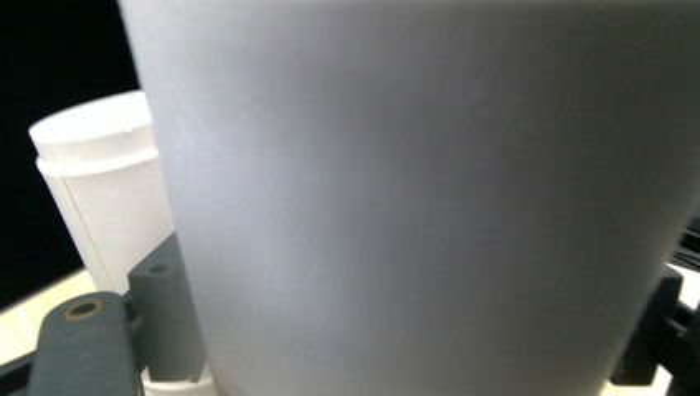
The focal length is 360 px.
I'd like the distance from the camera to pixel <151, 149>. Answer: 0.116 m
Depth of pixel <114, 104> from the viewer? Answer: 0.144 m
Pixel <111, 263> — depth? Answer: 0.126 m
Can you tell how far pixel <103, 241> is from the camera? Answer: 0.122 m
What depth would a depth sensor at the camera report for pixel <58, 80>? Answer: 0.745 m
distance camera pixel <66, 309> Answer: 0.065 m
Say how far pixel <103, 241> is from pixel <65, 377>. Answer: 0.083 m
